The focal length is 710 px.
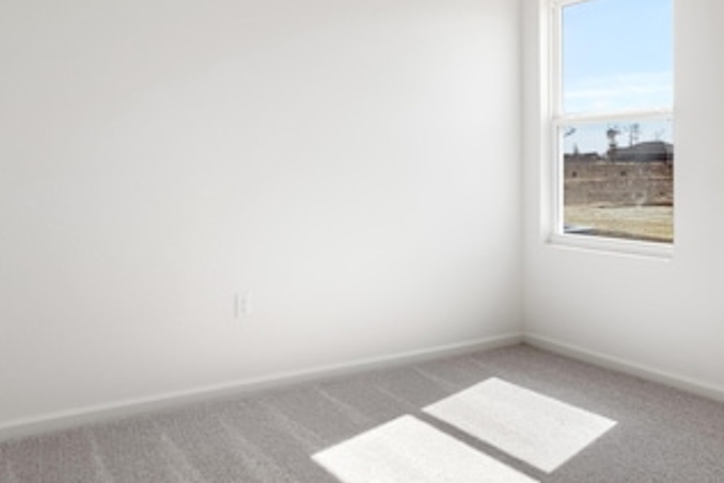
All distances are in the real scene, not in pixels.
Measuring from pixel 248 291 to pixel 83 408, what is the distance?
0.89 m

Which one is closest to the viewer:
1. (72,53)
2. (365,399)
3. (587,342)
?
(72,53)

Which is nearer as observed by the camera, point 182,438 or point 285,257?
point 182,438

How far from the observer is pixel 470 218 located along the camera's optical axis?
14.4 feet

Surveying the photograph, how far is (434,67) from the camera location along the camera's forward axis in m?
4.14

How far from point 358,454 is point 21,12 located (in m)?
2.29

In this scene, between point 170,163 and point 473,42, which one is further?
point 473,42

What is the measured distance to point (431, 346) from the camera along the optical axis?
14.0ft

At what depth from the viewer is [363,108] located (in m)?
3.90

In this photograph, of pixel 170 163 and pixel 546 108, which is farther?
pixel 546 108

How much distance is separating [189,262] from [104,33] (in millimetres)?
1122

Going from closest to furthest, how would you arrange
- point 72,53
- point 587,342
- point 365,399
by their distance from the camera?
1. point 72,53
2. point 365,399
3. point 587,342

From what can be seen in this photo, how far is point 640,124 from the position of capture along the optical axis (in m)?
3.92

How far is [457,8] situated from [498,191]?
1.18 meters

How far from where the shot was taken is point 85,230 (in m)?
3.14

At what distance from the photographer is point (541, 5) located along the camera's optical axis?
4.30m

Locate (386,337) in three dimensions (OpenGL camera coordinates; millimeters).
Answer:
(138, -524, -4088)

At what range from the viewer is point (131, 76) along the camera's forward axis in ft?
10.4

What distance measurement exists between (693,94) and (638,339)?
1340 mm

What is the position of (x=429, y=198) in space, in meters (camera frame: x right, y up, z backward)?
(0.40, 0.27, -4.20)

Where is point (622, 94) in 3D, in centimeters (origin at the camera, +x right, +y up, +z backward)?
(150, 85, -400)

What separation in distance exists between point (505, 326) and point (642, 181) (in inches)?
49.6

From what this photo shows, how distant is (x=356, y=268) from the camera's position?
3.95m
